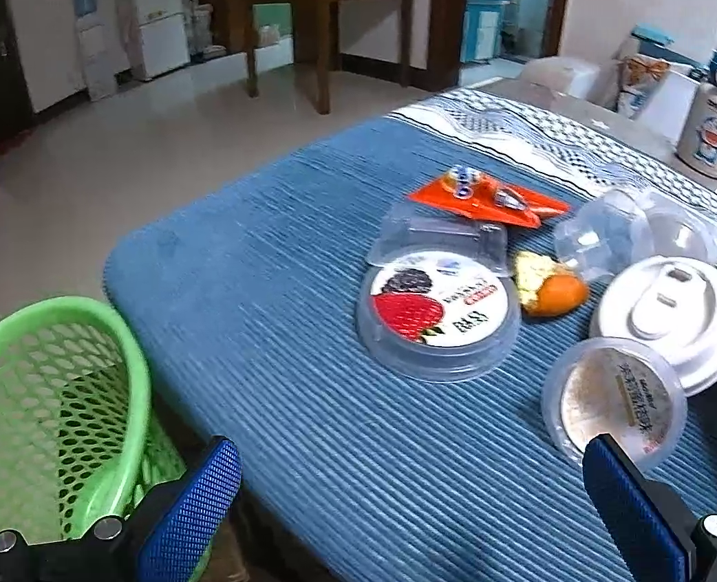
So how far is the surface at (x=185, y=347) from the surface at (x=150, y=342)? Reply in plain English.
Going straight from the surface at (x=185, y=347) to the surface at (x=150, y=342) covers 1.0 inches.

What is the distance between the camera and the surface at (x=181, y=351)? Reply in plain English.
The estimated depth of the surface at (x=181, y=351) from the camera is 9.1 inches.

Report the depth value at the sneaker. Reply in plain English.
I can't answer that: there isn't a sneaker in the photo.

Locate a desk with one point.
(x=285, y=348)

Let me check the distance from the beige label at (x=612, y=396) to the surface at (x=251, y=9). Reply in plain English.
The actual distance between the beige label at (x=612, y=396) and the surface at (x=251, y=9) is close to 116.6 inches.

